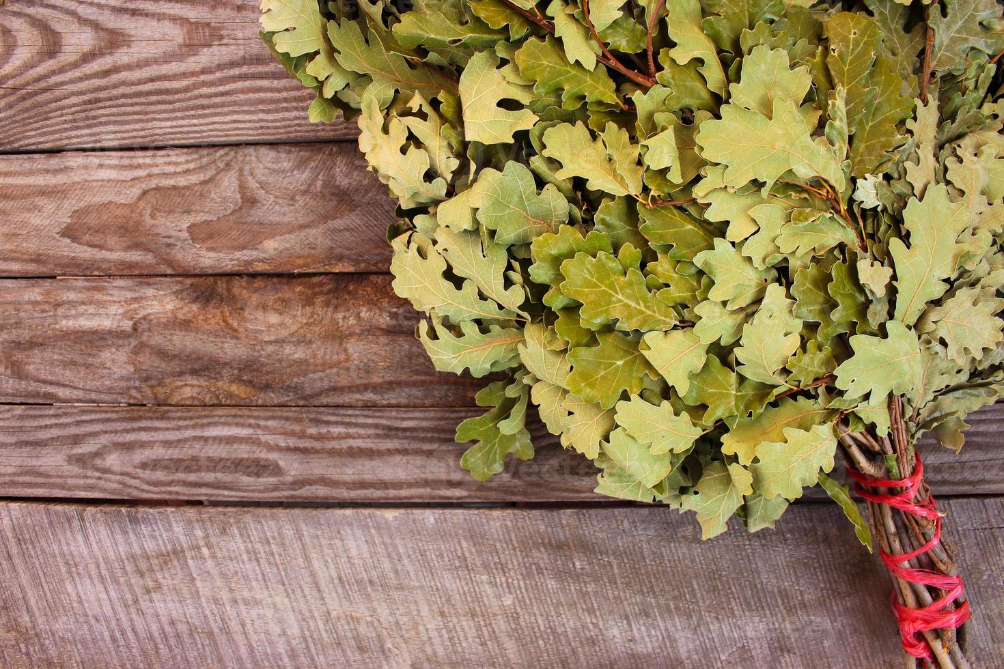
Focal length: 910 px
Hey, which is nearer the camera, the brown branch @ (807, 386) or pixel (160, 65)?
The brown branch @ (807, 386).
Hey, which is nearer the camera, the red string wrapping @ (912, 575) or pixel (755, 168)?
Pixel (755, 168).
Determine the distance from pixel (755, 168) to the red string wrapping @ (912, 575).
34.7 centimetres.
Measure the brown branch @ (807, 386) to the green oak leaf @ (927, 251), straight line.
11.9 centimetres.
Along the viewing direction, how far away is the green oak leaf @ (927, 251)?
60.9 centimetres.
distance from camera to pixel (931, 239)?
60.8 centimetres.
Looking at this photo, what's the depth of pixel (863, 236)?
62.1 centimetres.
